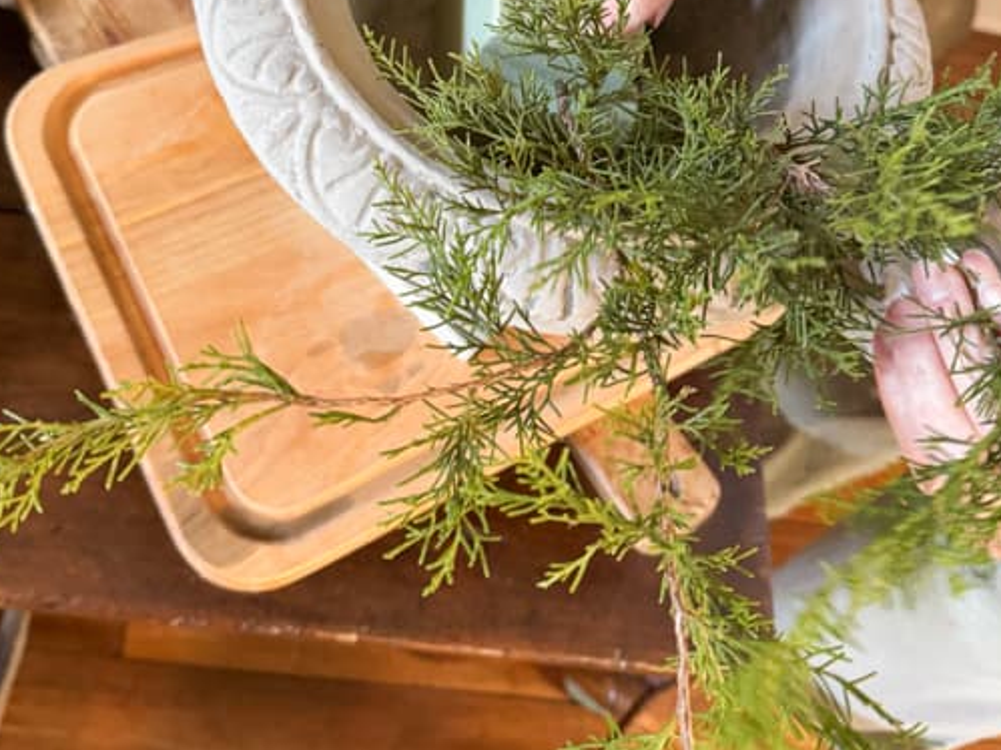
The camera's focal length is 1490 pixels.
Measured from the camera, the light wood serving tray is 71.2 cm away.
